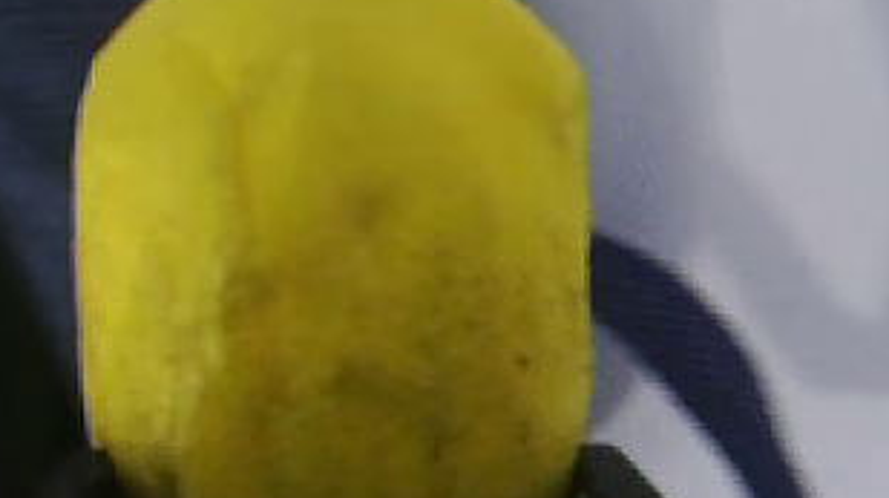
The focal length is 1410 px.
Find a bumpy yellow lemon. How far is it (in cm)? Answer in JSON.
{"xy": [332, 174], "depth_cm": 10.5}
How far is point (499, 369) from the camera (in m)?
0.108
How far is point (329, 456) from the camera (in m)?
0.106
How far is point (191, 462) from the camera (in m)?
0.108
